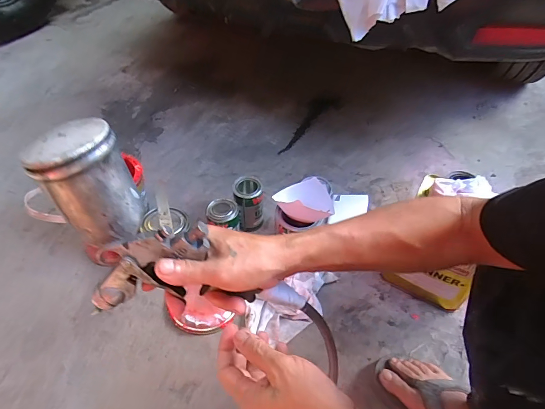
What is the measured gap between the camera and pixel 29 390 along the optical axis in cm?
61.7

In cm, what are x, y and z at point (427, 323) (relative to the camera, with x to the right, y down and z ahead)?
(31.7, 24.6, 74.2)

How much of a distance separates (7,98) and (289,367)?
4.687 ft

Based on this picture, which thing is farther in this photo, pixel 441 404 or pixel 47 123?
pixel 47 123

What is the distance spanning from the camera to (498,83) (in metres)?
1.36

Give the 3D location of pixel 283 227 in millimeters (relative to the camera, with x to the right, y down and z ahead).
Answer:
(22, 51, 760)

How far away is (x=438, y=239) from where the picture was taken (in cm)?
38.1

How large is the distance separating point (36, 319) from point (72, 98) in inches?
34.23

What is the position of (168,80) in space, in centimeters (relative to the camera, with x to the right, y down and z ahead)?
(-40.2, -47.5, 132.1)

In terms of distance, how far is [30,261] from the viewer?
2.515 ft

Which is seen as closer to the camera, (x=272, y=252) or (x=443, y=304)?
(x=272, y=252)

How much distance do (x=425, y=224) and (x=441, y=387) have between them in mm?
376

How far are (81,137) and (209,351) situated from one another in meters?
0.51

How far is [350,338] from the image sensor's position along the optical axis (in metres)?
0.72

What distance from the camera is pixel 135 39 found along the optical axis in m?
1.45

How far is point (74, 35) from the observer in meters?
1.57

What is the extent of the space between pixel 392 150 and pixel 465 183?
50.1 cm

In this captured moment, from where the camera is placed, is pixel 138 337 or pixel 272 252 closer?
pixel 272 252

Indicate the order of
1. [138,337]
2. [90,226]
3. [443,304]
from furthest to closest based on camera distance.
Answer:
[443,304] → [138,337] → [90,226]

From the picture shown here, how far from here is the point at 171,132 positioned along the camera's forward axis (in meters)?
1.13

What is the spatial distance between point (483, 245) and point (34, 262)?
86.0 cm

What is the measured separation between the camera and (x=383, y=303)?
2.524 feet

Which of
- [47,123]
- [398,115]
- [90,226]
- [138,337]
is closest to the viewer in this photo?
[90,226]
